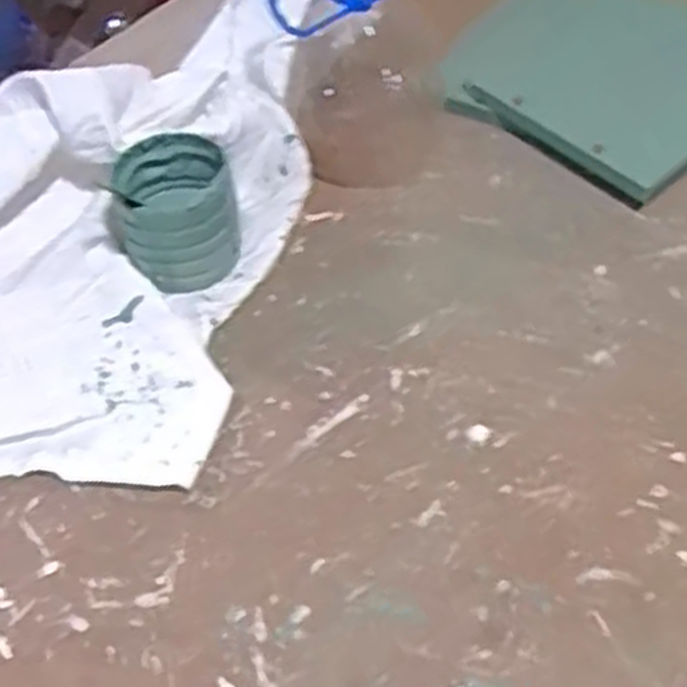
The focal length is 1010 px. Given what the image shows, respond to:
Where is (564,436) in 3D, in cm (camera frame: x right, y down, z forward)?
(11.2, 4.7, 50.9)

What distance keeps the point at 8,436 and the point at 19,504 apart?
0.038 metres

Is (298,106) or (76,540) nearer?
(76,540)

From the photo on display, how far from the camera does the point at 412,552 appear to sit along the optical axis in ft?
1.555

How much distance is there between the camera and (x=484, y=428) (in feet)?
1.690

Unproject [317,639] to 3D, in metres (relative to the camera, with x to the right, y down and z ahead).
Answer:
(-0.011, 0.131, 0.450)

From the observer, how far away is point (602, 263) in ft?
1.905

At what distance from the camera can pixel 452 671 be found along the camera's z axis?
437 mm

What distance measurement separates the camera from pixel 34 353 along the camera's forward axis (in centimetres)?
55.2

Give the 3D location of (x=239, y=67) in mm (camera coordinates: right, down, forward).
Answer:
(-68, -182, 670)

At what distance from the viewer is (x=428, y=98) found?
2.104ft

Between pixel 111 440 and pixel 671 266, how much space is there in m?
0.327

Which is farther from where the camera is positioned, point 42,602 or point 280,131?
point 280,131

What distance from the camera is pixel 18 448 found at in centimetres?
51.5

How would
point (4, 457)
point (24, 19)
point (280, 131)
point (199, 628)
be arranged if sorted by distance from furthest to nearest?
1. point (24, 19)
2. point (280, 131)
3. point (4, 457)
4. point (199, 628)

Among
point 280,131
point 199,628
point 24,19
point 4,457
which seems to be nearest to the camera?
point 199,628

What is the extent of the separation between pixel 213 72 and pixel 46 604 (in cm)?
32.0

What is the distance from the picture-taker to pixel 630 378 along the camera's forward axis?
20.90 inches

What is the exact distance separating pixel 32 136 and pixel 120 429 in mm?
187

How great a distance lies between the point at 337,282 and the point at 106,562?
204 mm

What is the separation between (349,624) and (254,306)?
0.196 meters

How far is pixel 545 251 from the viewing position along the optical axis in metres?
0.583

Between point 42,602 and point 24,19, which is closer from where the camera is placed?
point 42,602
